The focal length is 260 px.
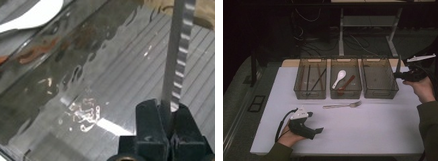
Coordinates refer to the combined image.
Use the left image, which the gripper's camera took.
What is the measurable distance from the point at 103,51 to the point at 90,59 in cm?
2.0

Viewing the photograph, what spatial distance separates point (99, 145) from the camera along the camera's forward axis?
0.790ft

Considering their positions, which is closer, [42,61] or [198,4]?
[42,61]

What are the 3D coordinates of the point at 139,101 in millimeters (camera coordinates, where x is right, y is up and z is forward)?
(33, -21, 259)

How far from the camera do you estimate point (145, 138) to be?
76 millimetres

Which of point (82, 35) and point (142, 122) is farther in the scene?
point (82, 35)

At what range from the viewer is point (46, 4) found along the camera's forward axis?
353mm

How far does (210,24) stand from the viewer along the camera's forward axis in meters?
0.305

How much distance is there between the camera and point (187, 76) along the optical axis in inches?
10.60

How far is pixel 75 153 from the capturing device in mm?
241

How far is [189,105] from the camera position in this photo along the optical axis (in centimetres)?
25.0

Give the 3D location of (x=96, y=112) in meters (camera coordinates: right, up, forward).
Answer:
(-0.010, -0.032, 0.263)

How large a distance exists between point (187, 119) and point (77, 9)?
198 millimetres

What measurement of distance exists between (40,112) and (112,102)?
0.070 metres

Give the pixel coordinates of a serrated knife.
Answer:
(180, 29)

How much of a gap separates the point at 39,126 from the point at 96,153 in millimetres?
60

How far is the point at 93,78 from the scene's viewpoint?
28.3 cm

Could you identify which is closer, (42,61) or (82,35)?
(42,61)
